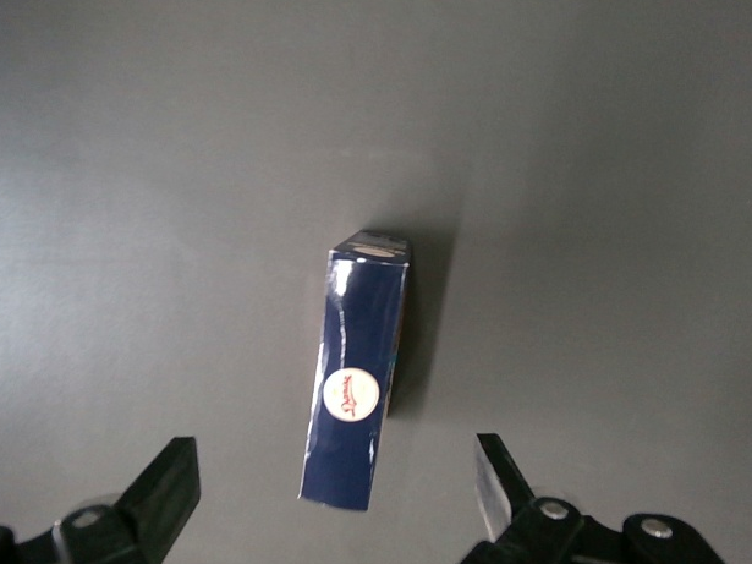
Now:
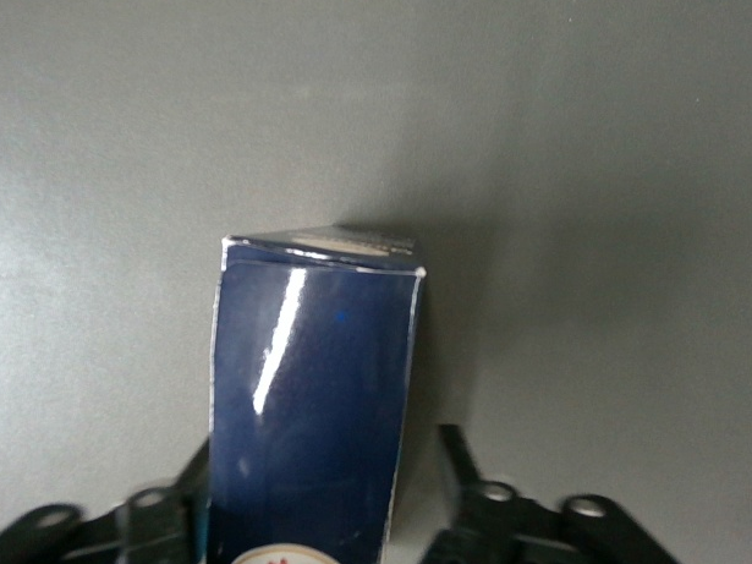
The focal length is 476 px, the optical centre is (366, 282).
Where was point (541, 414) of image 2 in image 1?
[478, 342]
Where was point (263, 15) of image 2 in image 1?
[323, 108]
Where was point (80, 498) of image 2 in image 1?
[202, 390]
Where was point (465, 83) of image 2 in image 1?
[438, 151]
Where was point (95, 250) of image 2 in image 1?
[218, 241]
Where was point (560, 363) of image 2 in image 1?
[490, 313]
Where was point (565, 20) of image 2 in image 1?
[496, 118]
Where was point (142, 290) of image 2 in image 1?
[245, 265]
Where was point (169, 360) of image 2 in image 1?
[260, 307]
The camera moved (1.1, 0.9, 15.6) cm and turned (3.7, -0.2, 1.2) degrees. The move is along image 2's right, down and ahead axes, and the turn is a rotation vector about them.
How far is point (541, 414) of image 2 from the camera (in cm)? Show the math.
In image 1: (478, 342)
Lens distortion: small
Without the rotation = (478, 342) rotated by (-3.7, 0.2, -1.2) degrees = (482, 371)
Disparity in x = 482 − 541 = -59 px
Pixels from centre = 482 − 366 = 116 px
Depth = (focal length × move right − pixels from centre × move ahead) / disparity = (476 × 1.1 − 116 × 15.6) / (-59) = (523.6 − 1809.6) / (-59) = -1286 / (-59) = 21.8 cm
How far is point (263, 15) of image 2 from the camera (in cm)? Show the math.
In image 1: (323, 108)
Lens distortion: small
Without the rotation = (323, 108) rotated by (-3.7, 0.2, -1.2) degrees = (322, 143)
Disparity in y = 143 − 15 = 128 px
Pixels from centre = 143 − 282 = -139 px
Depth = (focal length × move down − pixels from centre × move ahead) / disparity = (476 × 0.9 − (-139) × 15.6) / 128 = (428.4 − (-2168.4)) / 128 = 2596.8 / 128 = 20.3 cm
